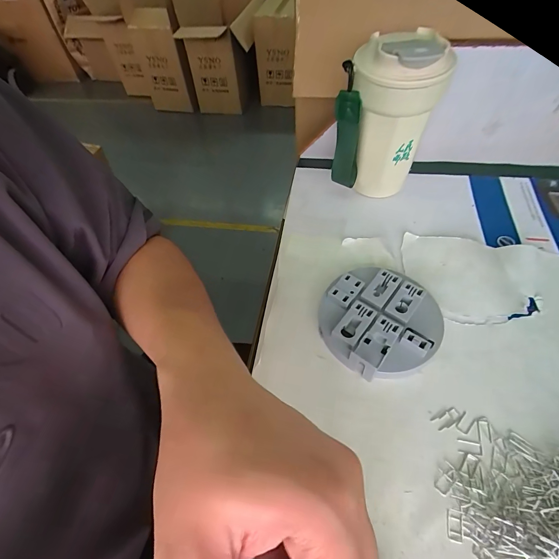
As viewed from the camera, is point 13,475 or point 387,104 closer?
point 13,475

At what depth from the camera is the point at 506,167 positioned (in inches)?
16.28

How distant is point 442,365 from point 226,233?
1322 millimetres

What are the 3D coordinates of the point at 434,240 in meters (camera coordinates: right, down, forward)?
(0.165, -0.041, 0.342)

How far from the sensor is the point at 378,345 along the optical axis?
0.26 metres

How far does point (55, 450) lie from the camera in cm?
21.3

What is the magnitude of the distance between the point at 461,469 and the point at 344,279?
16.3 centimetres

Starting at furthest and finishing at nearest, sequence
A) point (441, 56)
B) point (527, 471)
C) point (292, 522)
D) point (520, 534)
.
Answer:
point (441, 56) → point (527, 471) → point (520, 534) → point (292, 522)

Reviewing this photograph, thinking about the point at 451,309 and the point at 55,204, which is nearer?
the point at 55,204

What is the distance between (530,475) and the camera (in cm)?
21.3

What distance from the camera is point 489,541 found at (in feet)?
0.64

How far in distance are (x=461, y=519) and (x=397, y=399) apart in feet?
0.26

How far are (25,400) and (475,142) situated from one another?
50.5cm

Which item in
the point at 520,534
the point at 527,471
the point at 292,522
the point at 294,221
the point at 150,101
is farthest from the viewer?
the point at 150,101

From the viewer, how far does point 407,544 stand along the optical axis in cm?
19.9

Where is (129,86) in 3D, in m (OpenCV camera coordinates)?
(-1.034, -1.329, 2.215)

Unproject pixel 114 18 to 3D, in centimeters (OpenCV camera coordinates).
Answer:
(-91.2, -144.4, 177.7)

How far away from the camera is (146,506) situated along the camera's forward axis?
30.5cm

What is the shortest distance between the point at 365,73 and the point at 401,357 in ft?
0.82

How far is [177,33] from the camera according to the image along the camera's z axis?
166.4 cm

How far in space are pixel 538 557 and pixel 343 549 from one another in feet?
0.54

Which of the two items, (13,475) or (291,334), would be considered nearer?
(13,475)

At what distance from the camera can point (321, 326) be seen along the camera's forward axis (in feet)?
0.94
